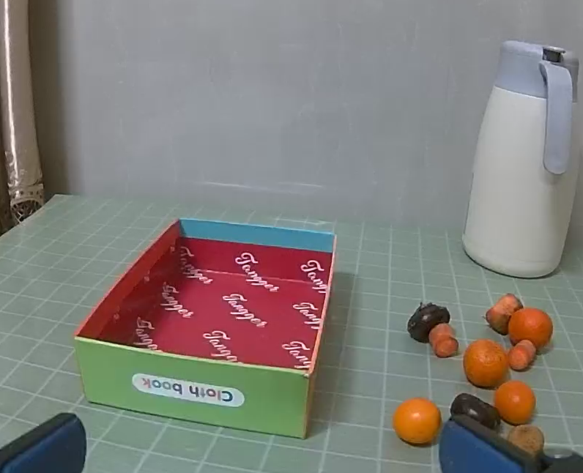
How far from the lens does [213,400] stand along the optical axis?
0.347m

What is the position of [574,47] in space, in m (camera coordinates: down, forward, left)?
(-0.259, 0.631, -0.377)

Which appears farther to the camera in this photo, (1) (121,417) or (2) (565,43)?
(2) (565,43)

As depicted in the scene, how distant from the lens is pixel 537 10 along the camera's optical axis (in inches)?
24.66

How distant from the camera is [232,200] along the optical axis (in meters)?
0.805

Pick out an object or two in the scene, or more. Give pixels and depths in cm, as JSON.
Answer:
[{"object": "white jug", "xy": [525, 160], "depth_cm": 54.8}]

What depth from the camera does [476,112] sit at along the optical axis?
0.692m

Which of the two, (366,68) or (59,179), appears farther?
(59,179)

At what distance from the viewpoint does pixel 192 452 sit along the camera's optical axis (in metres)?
0.330

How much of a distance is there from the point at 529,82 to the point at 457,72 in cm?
16.2

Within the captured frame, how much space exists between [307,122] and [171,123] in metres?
0.202

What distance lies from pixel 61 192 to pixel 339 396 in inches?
25.74

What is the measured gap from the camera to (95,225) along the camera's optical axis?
27.28 inches

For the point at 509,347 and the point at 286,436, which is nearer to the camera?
the point at 286,436

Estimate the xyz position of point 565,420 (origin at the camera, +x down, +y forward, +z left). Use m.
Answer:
(0.138, 0.371, -0.216)

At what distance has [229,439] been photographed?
0.344 meters

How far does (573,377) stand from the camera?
42.5 cm

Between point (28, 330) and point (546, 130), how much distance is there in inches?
20.98
